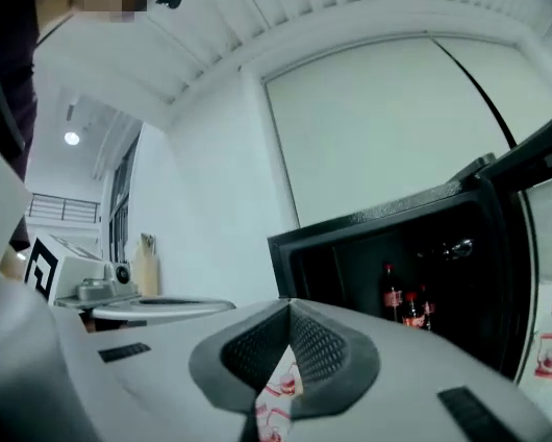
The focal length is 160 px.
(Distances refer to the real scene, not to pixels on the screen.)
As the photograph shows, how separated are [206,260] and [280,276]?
0.945 m

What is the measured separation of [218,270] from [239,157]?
2.506 ft

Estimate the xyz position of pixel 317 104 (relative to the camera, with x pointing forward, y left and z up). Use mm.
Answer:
(1006, -303, 890)

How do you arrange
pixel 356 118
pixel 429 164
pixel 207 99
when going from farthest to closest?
1. pixel 207 99
2. pixel 356 118
3. pixel 429 164

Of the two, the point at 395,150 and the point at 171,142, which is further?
the point at 171,142

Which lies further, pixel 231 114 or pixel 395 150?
pixel 231 114

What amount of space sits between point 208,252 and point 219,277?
0.617 feet

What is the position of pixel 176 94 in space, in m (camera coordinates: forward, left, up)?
(1.242, 1.079, 1.321)

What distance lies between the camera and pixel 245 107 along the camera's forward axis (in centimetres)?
102.1

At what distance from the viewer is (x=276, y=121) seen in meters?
1.116

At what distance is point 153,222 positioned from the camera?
1403 millimetres

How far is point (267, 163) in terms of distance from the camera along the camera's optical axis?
0.907 metres

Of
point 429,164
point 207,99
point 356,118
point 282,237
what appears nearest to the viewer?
point 282,237

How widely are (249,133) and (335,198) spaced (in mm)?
718

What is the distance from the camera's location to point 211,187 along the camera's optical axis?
3.517 feet

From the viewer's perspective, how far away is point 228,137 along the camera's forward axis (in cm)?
105.0

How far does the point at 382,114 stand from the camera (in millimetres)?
824

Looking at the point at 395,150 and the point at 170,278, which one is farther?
the point at 170,278

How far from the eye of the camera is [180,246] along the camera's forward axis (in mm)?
1192

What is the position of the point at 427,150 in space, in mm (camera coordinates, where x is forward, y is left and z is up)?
(703, -977, 457)

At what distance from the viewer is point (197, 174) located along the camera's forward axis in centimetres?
115.1

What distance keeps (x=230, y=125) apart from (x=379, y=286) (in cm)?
131.1

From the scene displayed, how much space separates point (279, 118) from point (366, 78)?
80.1 centimetres
